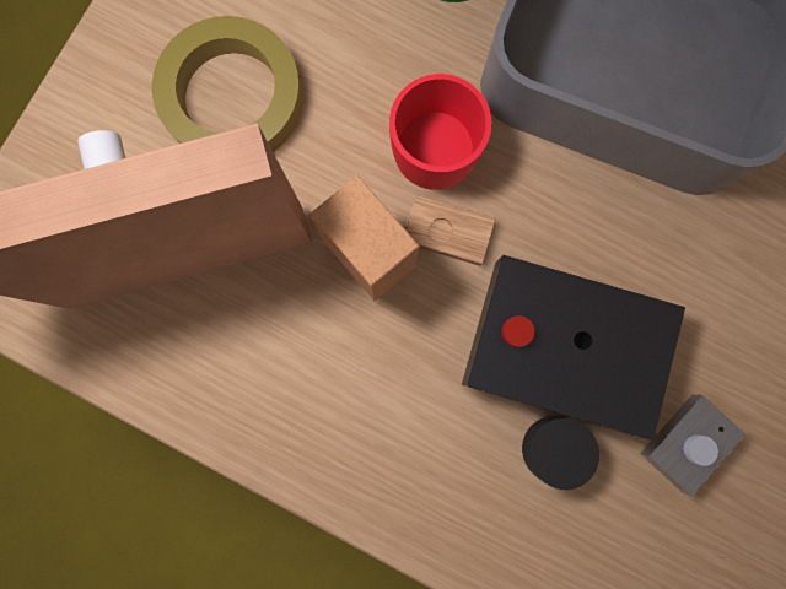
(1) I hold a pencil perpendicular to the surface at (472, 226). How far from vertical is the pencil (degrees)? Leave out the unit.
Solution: 0
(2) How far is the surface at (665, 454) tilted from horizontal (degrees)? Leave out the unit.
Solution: 0
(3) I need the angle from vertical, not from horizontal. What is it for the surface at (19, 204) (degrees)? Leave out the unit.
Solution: 90
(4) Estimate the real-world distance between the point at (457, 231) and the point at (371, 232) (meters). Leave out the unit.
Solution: 0.104
